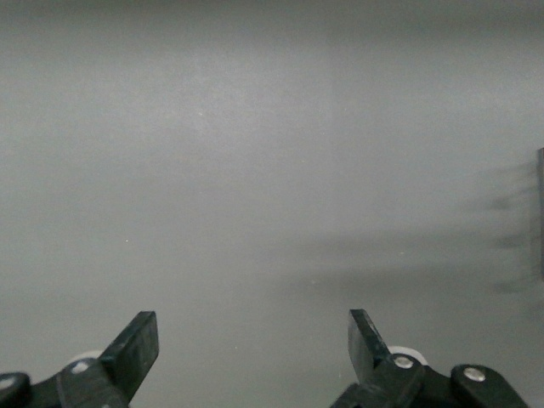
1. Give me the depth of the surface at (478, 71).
0.512 metres
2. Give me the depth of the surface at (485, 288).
0.561 metres
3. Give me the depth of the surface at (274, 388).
0.598 metres
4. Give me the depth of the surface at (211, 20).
0.514 metres
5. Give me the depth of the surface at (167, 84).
0.529 metres
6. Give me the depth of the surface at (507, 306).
0.564 metres
